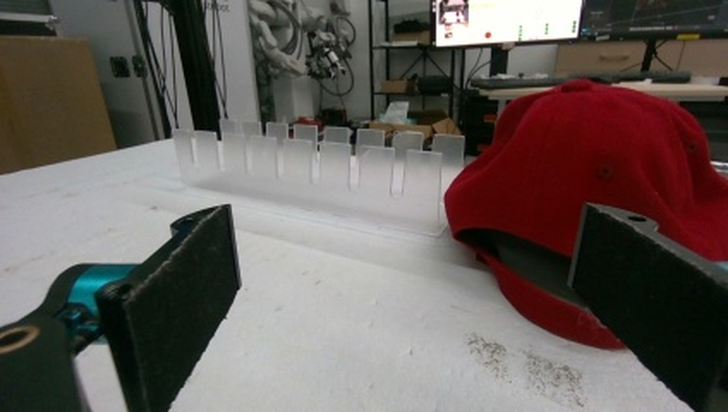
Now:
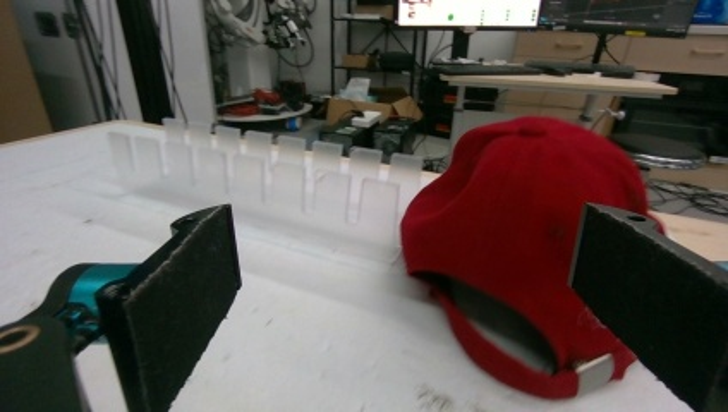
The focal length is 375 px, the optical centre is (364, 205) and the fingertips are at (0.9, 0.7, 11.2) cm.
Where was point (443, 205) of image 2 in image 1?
[487, 162]
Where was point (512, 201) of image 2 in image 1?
[558, 146]
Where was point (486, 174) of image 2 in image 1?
[530, 126]
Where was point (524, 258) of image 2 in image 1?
[573, 201]
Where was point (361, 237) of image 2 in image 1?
[405, 215]
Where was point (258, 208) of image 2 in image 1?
[306, 191]
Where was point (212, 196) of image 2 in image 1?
[263, 183]
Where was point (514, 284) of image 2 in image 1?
[564, 228]
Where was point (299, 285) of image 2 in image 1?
[346, 254]
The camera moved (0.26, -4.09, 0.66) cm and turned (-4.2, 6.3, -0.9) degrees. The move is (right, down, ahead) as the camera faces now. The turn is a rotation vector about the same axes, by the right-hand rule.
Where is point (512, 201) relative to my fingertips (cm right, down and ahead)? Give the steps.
Match in image 1: (558, 146)
Lens distortion: small
With the camera's turn undone = (558, 146) rotated by (4.2, -6.3, 0.9) degrees = (512, 124)
Shift in y = 124 - 201 = -77 px
Pixels from centre = 124 - 205 = -81 px
Depth = (focal length · move down - pixels from centre · move ahead) / shift = (375 · (-4.09) - (-81) · 0.66) / (-77) = (-1533.75 - (-53.46)) / (-77) = -1480.29 / (-77) = 19.2 cm
Right of the camera = (x - centre x) · depth / focal length = (512 - 364) · 19.2 / 375 = 7.6 cm
Down from the camera = (y - centre y) · depth / focal length = (201 - 205) · 19.2 / 375 = -0.2 cm
Offset = (right, down, depth) - fingertips = (7.6, -0.2, 19.2) - (0.9, 0.7, 11.2) = (6.7, -0.9, 8.0) cm
Would the fingertips close on that exact spot? no
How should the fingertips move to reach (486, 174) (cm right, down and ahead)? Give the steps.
Match in image 1: (530, 126)
Lens distortion: small
With the camera's turn undone = (530, 126) rotated by (4.2, -6.3, 0.9) degrees = (487, 103)
Shift in y = 103 - 174 = -71 px
Pixels from centre = 103 - 205 = -102 px
Depth = (focal length · move down - pixels from centre · move ahead) / shift = (375 · (-4.09) - (-102) · 0.66) / (-71) = (-1533.75 - (-67.32)) / (-71) = -1466.43 / (-71) = 20.7 cm
Right of the camera = (x - centre x) · depth / focal length = (486 - 364) · 20.7 / 375 = 6.7 cm
Down from the camera = (y - centre y) · depth / focal length = (174 - 205) · 20.7 / 375 = -1.7 cm
Offset = (right, down, depth) - fingertips = (6.7, -1.7, 20.7) - (0.9, 0.7, 11.2) = (5.8, -2.4, 9.5) cm
Would the fingertips close on that exact spot? no
